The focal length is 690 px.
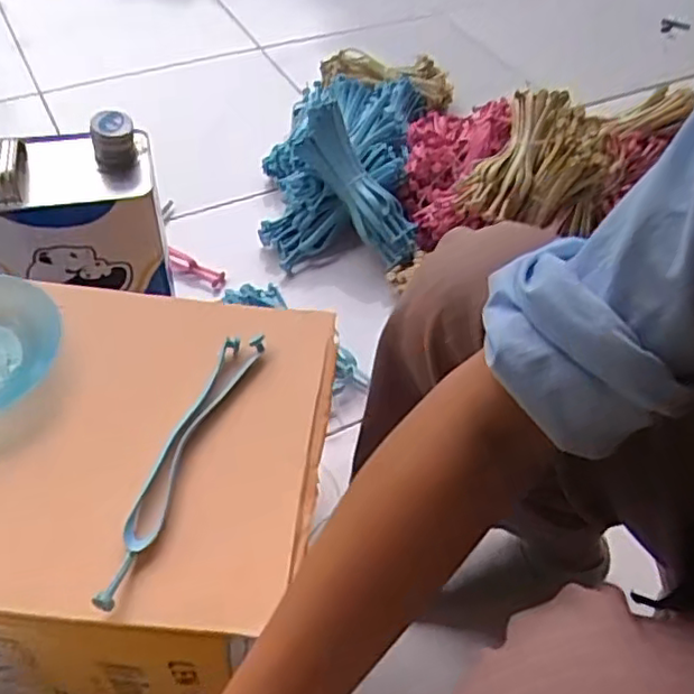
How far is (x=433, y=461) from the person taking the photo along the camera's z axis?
0.296 meters

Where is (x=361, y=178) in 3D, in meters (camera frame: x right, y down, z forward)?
(0.018, -0.209, 0.857)

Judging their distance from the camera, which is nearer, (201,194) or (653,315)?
(653,315)

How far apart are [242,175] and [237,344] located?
1186 millimetres

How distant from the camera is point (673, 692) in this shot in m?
0.224

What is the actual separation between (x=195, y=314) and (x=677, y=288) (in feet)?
1.106

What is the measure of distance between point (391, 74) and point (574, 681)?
1.009m

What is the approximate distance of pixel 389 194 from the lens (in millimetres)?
868

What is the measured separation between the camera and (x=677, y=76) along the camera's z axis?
4.103 ft

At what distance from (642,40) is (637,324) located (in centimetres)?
195.4

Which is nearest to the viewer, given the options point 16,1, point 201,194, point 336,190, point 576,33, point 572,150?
point 572,150

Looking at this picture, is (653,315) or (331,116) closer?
(653,315)

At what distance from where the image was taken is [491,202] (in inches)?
31.04

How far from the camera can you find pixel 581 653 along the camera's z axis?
23.2 cm

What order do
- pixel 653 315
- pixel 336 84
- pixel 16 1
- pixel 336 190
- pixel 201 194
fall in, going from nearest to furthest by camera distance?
1. pixel 653 315
2. pixel 336 190
3. pixel 336 84
4. pixel 16 1
5. pixel 201 194

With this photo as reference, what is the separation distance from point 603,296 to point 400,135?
2.347 ft

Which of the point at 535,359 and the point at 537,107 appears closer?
the point at 535,359

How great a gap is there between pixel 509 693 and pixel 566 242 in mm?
180

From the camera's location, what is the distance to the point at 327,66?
3.591 ft

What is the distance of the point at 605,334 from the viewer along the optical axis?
0.833ft

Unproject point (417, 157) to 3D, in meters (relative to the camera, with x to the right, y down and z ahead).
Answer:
(0.091, -0.244, 0.888)

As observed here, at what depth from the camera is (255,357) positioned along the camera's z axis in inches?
18.97

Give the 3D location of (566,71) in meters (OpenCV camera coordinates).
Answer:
(0.591, -0.743, 1.857)
